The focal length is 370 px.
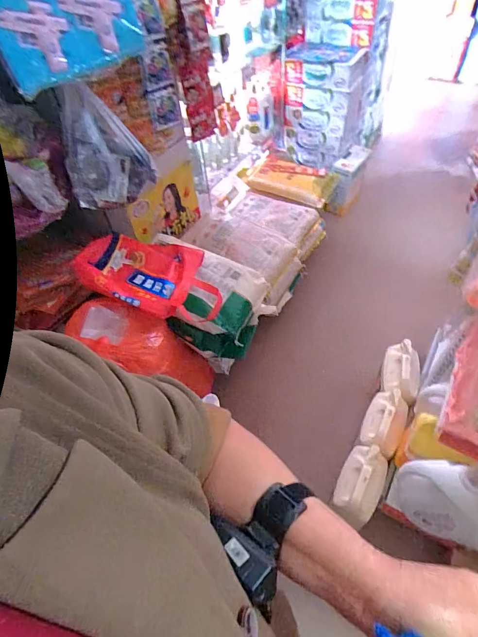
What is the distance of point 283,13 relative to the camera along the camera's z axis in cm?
160.3

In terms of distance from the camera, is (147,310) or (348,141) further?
(348,141)

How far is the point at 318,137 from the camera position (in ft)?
6.157

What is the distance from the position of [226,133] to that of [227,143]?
0.043 meters

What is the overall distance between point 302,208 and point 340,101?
55.5 cm

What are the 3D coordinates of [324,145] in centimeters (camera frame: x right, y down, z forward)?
(43.6, -88.4, 189.5)

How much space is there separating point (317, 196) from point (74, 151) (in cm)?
111.1

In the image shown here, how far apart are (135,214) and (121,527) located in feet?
4.219

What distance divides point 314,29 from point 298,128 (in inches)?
16.02

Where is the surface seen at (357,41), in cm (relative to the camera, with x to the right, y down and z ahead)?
(53.8, -125.9, 167.9)

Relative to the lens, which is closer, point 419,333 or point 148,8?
point 148,8

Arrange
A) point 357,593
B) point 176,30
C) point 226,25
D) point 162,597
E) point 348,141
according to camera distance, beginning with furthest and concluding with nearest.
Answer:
point 348,141 > point 226,25 > point 176,30 > point 357,593 > point 162,597

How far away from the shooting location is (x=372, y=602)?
271 millimetres

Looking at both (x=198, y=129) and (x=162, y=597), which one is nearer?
(x=162, y=597)

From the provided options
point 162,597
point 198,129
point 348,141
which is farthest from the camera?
point 348,141

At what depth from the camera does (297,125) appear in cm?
186.3

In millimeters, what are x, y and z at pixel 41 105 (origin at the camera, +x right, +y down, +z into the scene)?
(-522, -563, 978)

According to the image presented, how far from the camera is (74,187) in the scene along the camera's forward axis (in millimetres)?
1056

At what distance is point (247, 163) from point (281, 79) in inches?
15.71

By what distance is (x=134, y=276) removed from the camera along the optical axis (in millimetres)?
1136

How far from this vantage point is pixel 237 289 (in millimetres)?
1195

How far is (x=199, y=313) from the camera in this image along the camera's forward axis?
3.552 ft

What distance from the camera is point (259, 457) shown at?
1.253 feet
